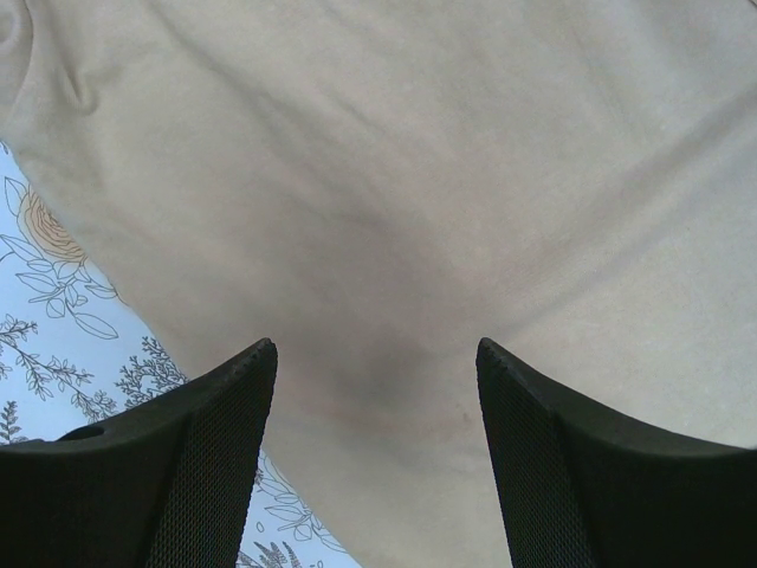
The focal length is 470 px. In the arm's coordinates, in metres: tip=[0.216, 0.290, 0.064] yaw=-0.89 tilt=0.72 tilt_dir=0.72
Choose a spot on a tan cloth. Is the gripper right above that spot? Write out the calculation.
Tan cloth: pixel (376, 184)
Going straight down, the gripper lands at: (379, 318)
Error right in the image: about -0.001 m
Error up in the image: about 0.055 m
Image right, in the arm's axes = (cos(yaw), sin(yaw)) = (cos(-0.89), sin(-0.89)) = (0.629, -0.777)
Image up, in the arm's axes = (-sin(yaw), cos(yaw)) = (0.777, 0.629)
Move = error right * image right + error up * image up = -0.001 * (0.629, -0.777) + 0.055 * (0.777, 0.629) = (0.042, 0.035) m
New position = tip + move = (0.216, 0.290) + (0.042, 0.035) = (0.258, 0.325) m
Distance to move = sqrt(0.042^2 + 0.035^2) = 0.055 m
Lined up (within 0.02 m)? 0.055 >= 0.02, so no
